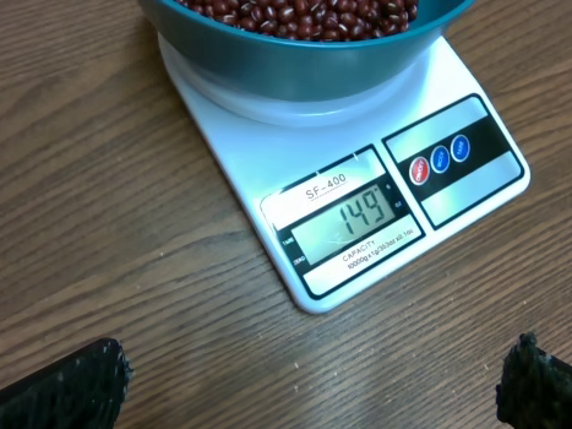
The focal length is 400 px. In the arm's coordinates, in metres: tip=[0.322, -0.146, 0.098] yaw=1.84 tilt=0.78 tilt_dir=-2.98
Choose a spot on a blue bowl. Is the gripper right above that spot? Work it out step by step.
Blue bowl: at (268, 66)
Where the gripper would land: (295, 357)
Error right in the picture ≈ -0.018 m
Error up in the picture ≈ 0.098 m
Picture right, in the arm's axes = (cos(yaw), sin(yaw)) = (cos(1.84), sin(1.84)) = (-0.266, 0.964)
Picture up, in the arm's axes = (-sin(yaw), cos(yaw)) = (-0.964, -0.266)
Move = error right × picture right + error up × picture up = -0.018 × (-0.266, 0.964) + 0.098 × (-0.964, -0.266) = (-0.090, -0.043) m
Target = tip + move = (0.322, -0.146) + (-0.090, -0.043) = (0.232, -0.189) m
Distance to move = √((-0.090)² + (-0.043)²) = 0.100 m
Lined up (within 0.02 m)? 0.100 ≥ 0.02, so no
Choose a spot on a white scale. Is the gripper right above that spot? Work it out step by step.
White scale: at (364, 172)
Where the gripper would land: (295, 357)
Error right in the picture ≈ 0.031 m
Error up in the picture ≈ 0.091 m
Picture right, in the arm's axes = (cos(yaw), sin(yaw)) = (cos(1.84), sin(1.84)) = (-0.266, 0.964)
Picture up, in the arm's axes = (-sin(yaw), cos(yaw)) = (-0.964, -0.266)
Move = error right × picture right + error up × picture up = 0.031 × (-0.266, 0.964) + 0.091 × (-0.964, -0.266) = (-0.096, 0.006) m
Target = tip + move = (0.322, -0.146) + (-0.096, 0.006) = (0.226, -0.140) m
Distance to move = √((-0.096)² + 0.006²) = 0.096 m
Lined up (within 0.02 m)? 0.096 ≥ 0.02, so no
